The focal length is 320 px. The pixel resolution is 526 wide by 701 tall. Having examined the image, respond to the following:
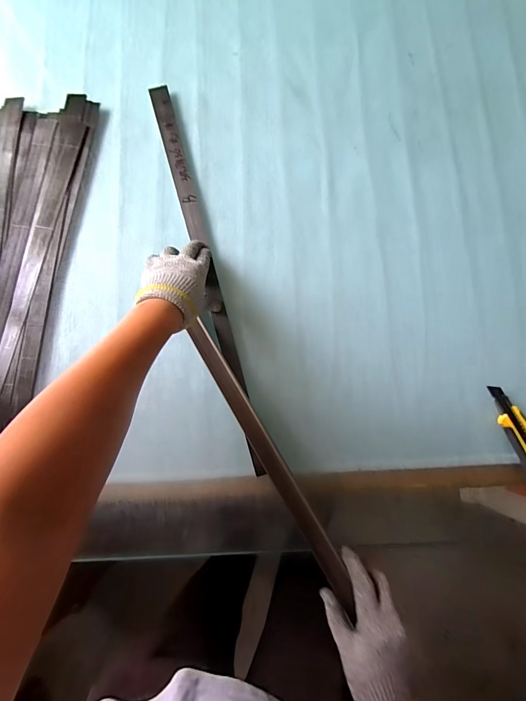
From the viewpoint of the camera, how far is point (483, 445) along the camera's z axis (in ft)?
1.492

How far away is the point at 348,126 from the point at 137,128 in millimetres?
360

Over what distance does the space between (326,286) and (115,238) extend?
0.340 meters

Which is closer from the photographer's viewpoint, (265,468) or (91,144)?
(265,468)

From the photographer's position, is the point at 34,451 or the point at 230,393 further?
the point at 230,393

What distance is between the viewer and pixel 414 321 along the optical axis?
48.8 centimetres

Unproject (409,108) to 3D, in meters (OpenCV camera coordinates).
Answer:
(0.255, -0.420, 0.558)

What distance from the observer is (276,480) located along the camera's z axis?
0.418 metres

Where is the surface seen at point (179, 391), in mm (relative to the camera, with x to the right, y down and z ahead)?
(-121, 60, 464)

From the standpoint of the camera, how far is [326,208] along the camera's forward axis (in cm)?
52.0

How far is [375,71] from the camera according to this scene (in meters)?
0.573

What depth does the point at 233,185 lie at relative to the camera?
529 mm

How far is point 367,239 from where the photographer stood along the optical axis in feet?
1.679

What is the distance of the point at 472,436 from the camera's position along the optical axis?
1.507 feet

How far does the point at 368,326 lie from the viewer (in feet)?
1.586

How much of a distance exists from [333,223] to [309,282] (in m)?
0.110

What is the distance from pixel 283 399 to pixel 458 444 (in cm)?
25.8

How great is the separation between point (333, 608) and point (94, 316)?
1.618ft

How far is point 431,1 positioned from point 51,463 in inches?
37.98

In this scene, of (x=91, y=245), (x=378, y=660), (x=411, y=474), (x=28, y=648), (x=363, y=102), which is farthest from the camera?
(x=363, y=102)

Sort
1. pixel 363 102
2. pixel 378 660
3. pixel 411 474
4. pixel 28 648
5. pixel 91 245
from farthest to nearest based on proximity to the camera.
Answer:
pixel 363 102 > pixel 91 245 > pixel 411 474 > pixel 378 660 > pixel 28 648

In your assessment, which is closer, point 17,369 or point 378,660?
point 378,660

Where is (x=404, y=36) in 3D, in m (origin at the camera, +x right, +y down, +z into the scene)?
(0.261, -0.578, 0.591)
